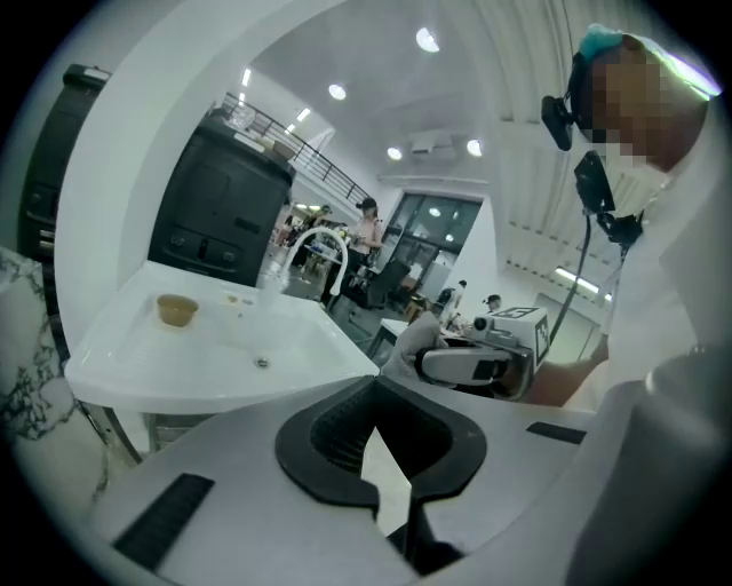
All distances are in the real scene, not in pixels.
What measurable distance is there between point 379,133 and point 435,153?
175.4 centimetres

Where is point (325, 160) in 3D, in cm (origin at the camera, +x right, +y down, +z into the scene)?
(-141.6, -416.6, 464.9)

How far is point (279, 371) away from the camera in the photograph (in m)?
0.538

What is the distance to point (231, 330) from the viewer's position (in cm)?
48.1

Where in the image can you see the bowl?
[176,309]

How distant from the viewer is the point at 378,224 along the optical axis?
7.529ft

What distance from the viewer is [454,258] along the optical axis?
15.213ft

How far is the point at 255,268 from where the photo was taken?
0.758 metres

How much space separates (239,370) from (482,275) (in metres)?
4.794

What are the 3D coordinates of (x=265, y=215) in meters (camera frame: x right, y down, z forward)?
(-0.466, -0.342, 0.673)

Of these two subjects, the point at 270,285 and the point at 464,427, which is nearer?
the point at 464,427

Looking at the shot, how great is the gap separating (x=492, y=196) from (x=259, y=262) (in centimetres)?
264.4

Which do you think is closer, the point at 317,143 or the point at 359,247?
the point at 359,247

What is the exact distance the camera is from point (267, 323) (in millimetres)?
574

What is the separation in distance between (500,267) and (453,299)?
148.3 centimetres

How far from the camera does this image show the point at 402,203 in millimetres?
6024

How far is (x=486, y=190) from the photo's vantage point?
385.7cm

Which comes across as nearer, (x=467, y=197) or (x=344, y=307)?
(x=344, y=307)
